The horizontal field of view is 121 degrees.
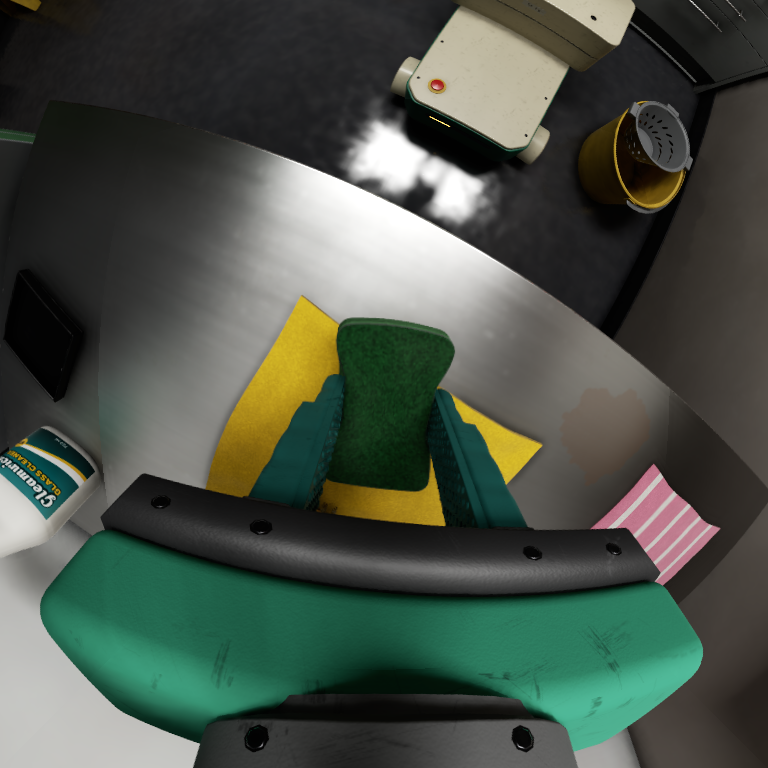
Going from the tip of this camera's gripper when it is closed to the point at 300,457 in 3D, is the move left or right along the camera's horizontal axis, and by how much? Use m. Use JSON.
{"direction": "left", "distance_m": 0.029}

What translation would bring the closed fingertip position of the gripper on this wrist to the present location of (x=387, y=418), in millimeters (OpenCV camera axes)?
(0, 9, -11)

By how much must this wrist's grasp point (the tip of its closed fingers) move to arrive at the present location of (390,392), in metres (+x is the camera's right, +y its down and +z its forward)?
(0.002, -0.005, -0.016)

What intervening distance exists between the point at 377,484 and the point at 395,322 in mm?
95

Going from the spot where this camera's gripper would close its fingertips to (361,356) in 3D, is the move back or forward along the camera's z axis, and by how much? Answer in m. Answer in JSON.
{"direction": "back", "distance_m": 0.024}

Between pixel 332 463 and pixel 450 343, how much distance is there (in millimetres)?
95

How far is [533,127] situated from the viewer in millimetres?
732

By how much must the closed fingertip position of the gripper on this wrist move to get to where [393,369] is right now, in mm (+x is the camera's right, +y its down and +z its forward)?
(3, -17, -20)

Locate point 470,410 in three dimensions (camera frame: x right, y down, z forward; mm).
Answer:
(65, 20, 268)

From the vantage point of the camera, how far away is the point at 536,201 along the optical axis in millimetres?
1000

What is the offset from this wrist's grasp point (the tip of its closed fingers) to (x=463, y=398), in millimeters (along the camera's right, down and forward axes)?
(59, 1, 64)

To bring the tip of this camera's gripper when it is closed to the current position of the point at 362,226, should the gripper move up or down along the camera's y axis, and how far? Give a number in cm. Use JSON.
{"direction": "up", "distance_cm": 11.5}

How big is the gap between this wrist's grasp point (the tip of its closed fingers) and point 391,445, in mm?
25

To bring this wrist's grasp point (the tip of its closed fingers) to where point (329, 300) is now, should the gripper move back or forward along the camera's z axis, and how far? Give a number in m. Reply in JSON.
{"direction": "forward", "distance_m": 0.039}

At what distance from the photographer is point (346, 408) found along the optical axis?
0.628 feet

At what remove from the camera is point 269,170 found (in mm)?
212

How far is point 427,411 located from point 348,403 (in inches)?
1.65

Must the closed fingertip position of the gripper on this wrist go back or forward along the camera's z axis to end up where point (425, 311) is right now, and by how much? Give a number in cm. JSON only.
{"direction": "forward", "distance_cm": 4.1}

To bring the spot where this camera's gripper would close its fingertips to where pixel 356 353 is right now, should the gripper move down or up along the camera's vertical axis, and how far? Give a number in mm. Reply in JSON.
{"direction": "up", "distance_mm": 25}

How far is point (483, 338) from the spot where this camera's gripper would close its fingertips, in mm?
95
